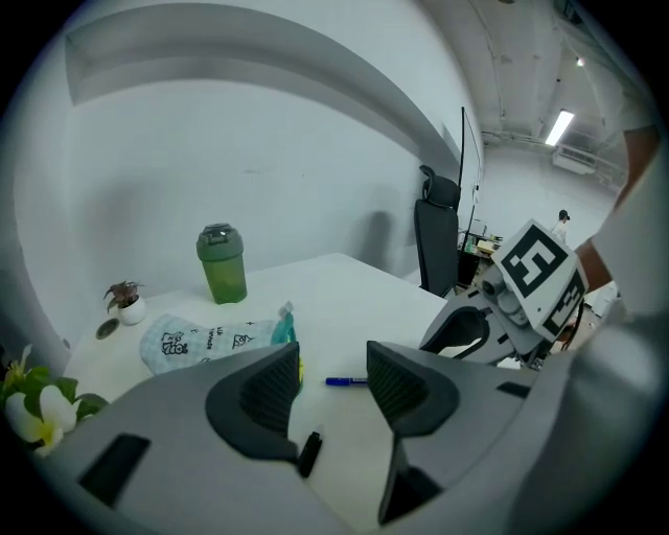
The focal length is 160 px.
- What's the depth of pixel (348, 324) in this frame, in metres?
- about 0.266 metres
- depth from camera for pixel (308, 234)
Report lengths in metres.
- about 0.595 metres
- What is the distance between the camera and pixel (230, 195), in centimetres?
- about 38.0 centimetres
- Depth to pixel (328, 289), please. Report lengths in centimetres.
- about 37.0 centimetres
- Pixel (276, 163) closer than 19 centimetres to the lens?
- no
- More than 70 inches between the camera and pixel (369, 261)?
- no
